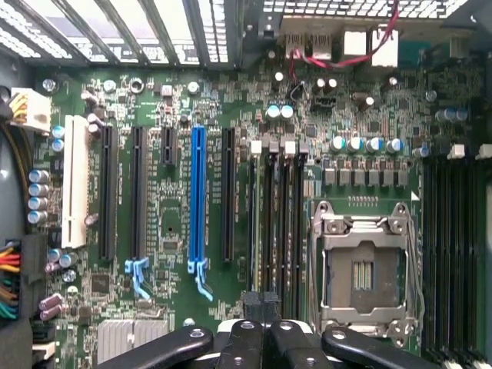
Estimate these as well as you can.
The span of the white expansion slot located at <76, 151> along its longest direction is 3 in.
